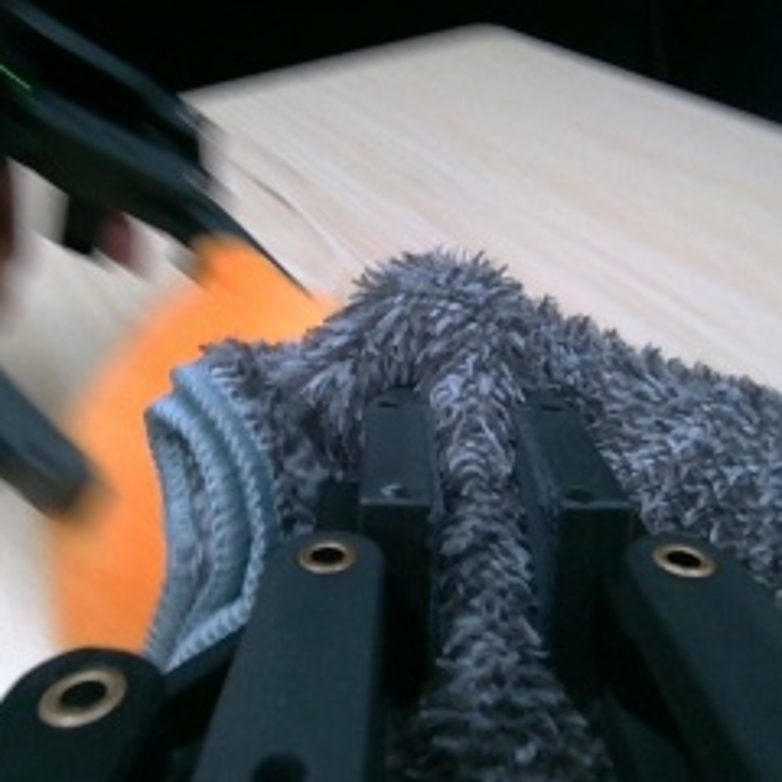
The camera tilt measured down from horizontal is 42 deg.
